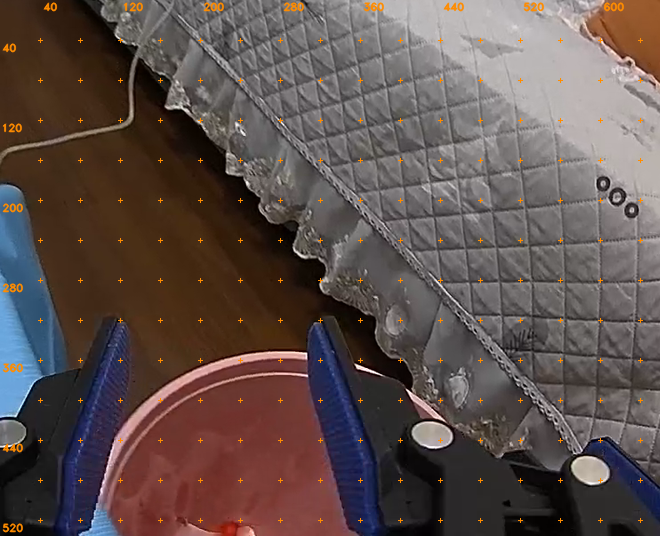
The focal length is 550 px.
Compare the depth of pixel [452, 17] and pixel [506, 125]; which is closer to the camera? Pixel [506, 125].
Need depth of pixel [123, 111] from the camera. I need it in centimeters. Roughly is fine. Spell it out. Ninety-eight centimetres.
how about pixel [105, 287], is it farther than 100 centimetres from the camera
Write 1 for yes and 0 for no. 0
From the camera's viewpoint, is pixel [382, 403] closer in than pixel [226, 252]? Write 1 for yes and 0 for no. 1
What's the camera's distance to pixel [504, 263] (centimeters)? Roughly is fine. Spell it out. Fifty-three centimetres.
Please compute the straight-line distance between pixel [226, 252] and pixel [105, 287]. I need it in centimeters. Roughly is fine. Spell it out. Twenty centimetres.
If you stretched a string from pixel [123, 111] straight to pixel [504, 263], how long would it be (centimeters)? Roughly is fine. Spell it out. Seventy-nine centimetres.
